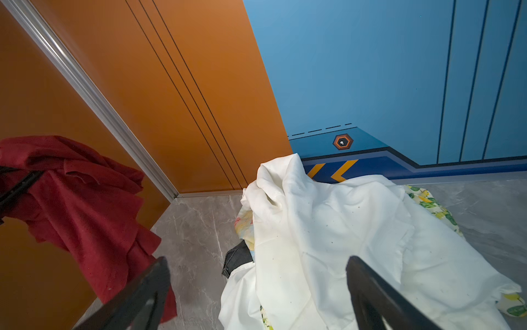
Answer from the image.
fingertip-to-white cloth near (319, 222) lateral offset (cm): 10.2 right
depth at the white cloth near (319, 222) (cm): 29.9
